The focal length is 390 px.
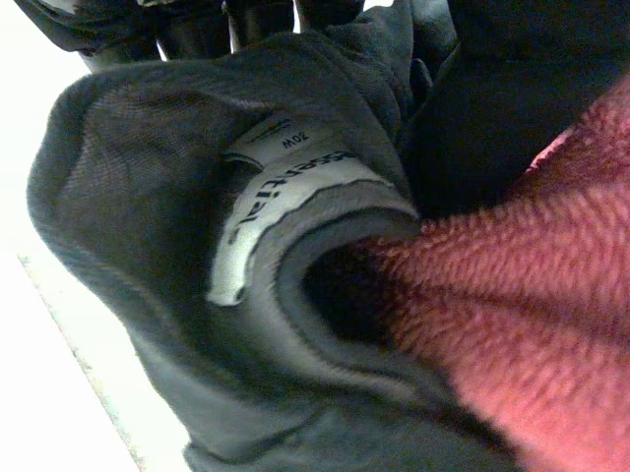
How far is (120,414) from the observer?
52.4 cm

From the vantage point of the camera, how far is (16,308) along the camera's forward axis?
557 mm

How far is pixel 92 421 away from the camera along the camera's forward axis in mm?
517

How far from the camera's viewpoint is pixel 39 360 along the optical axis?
544mm

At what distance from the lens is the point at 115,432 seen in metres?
0.508

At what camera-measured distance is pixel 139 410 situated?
52.6 centimetres

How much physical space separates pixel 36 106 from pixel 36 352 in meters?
0.424

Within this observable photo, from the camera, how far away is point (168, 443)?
514mm

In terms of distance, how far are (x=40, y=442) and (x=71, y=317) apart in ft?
0.540

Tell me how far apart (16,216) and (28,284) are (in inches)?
4.83

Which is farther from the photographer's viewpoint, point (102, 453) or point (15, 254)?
point (15, 254)

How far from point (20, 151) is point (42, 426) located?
0.443 metres

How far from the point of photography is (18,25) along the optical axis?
72.0 cm

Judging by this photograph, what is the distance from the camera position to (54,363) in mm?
543

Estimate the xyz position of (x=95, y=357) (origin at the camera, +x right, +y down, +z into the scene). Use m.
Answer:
(-0.316, 0.170, 0.550)

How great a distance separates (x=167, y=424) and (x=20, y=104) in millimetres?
603

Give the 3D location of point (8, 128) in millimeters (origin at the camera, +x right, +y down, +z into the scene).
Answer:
(-531, -192, 662)

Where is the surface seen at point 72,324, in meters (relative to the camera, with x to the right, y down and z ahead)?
(-0.359, 0.125, 0.565)

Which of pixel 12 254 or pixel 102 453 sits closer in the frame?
pixel 102 453

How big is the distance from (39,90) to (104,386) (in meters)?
0.529
